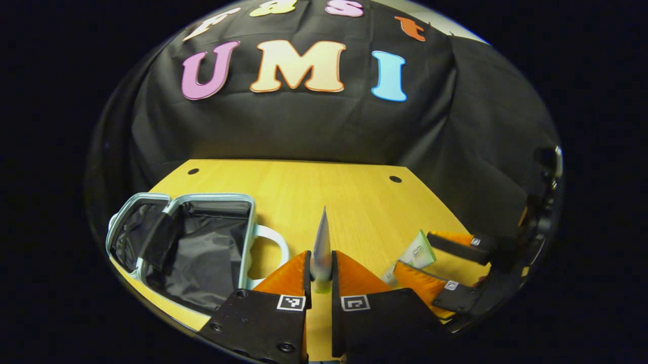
> Estimate how far from the lens pixel (278, 192) is. (Unit: millimetres) No need to be exact. Write numbers in words.
four hundred seventy-one millimetres
> What is the distance between the camera and pixel (195, 181)? (Unit: millimetres) No need to be exact. Write numbers in words.
four hundred sixty-eight millimetres
> distance camera pixel (341, 211)
(Unit: millimetres) No need to be exact. Write numbers in words.
four hundred twenty-one millimetres
> Between pixel (458, 148) and pixel (203, 258), which is at greater depth?
pixel (458, 148)
> Figure out the depth difference between pixel (422, 100) and the closer pixel (420, 223)
(Unit: millimetres) No need to be exact. Write numbers in words.
one hundred twenty-six millimetres
